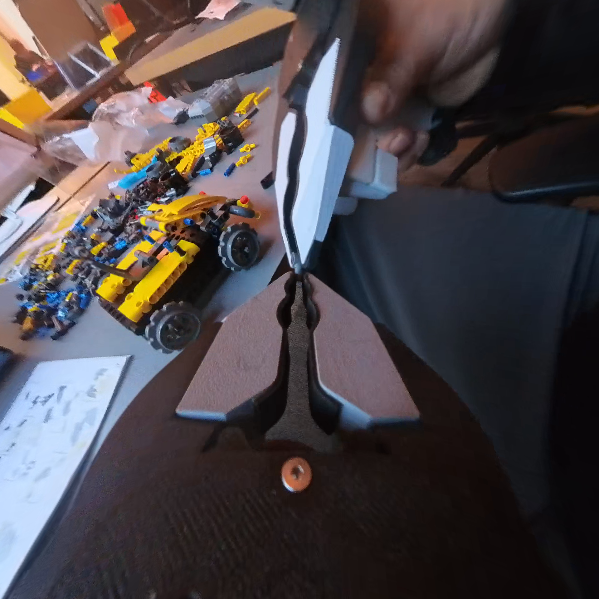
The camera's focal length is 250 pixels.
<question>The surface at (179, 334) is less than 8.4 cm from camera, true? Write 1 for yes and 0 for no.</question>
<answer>0</answer>
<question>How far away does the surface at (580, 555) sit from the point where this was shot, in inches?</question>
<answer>4.6 in</answer>
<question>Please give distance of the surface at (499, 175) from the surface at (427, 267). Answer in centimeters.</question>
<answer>11.3 cm</answer>
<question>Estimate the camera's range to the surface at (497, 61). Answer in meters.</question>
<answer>0.145 m</answer>
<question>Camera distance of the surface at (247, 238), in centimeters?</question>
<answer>20.8 cm</answer>
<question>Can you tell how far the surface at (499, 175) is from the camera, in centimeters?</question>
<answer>23.7 cm</answer>
